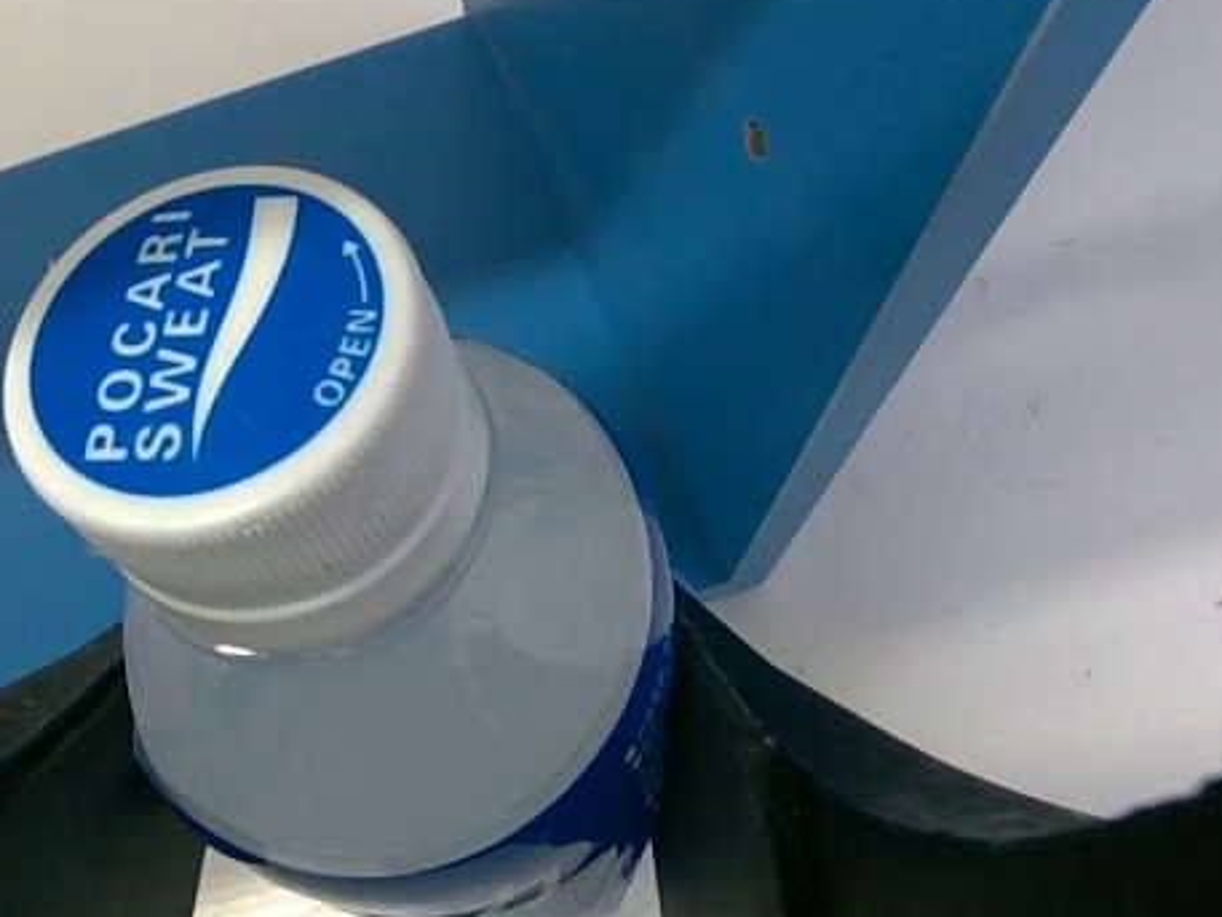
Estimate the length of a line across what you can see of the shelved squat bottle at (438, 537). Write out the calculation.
Real size ≈ 5.4 cm
Endpoints: (126, 665), (622, 463)
Size in pixels = sqrt((622 - 126)^2 + (665 - 463)^2) = 536 px
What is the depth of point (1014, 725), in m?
0.25
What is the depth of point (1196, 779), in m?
0.24
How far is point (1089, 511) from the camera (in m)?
0.27
